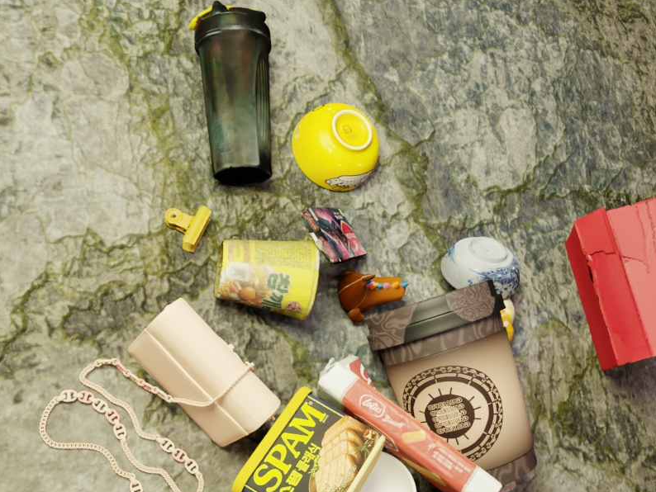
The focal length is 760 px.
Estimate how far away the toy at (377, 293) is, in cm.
94.1
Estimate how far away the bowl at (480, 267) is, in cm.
103.1
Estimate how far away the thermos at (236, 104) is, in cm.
93.3
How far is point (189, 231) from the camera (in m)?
0.864
